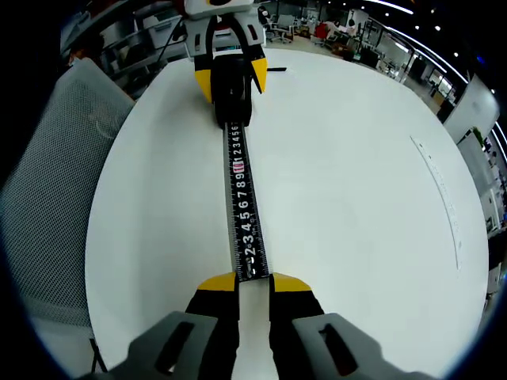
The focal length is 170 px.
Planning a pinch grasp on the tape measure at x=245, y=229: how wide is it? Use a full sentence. For the tape measure at x=245, y=229, the width is 2.3 cm.
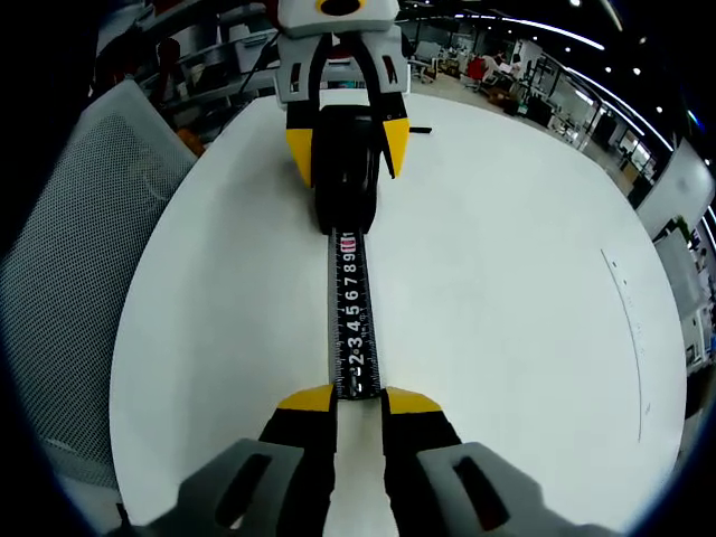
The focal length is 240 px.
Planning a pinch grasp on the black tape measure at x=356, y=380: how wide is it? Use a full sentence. For the black tape measure at x=356, y=380, the width is 2.3 cm.
